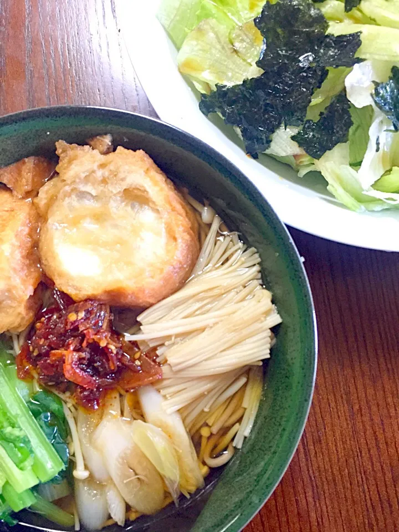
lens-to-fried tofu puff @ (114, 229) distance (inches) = 11.5
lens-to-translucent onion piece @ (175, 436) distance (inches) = 11.4
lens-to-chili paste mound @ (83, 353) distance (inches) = 11.1
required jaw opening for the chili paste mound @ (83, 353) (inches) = 1.6
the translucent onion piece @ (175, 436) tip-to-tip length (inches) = 1.8
